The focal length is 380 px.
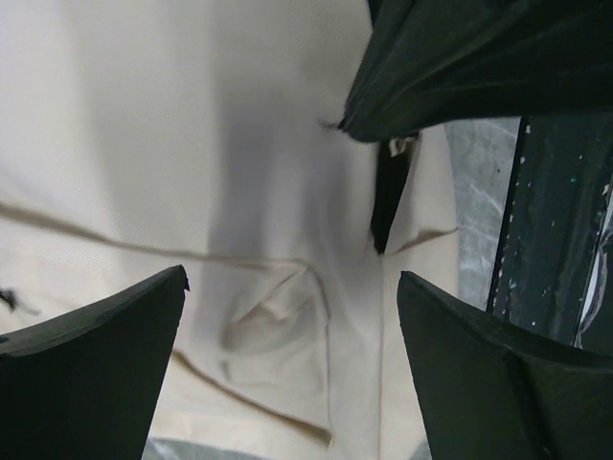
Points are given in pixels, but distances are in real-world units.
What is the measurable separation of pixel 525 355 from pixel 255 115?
0.414ft

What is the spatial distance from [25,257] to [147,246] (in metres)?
0.073

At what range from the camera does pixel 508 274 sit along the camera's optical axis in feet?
0.906

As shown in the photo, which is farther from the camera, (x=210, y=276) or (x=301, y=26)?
(x=210, y=276)

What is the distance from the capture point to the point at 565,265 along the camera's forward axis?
26.8 centimetres

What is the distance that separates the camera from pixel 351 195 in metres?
0.177

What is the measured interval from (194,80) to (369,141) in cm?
7.6

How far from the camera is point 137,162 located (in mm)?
160

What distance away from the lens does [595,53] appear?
2.82 inches

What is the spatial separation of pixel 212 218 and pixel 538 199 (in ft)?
0.750

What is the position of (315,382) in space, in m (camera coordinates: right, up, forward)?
(0.006, -0.083, 0.206)

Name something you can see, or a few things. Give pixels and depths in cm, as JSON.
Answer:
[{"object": "black rail", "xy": [556, 192], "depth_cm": 26.0}]

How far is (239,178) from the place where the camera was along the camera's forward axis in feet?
0.534

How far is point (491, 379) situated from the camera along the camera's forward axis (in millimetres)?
73

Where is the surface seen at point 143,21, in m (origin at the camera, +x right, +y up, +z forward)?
(-0.060, 0.078, 0.137)

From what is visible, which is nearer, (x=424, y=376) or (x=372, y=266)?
(x=424, y=376)

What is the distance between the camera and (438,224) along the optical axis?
0.204 metres

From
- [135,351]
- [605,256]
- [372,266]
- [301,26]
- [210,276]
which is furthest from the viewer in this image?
[605,256]
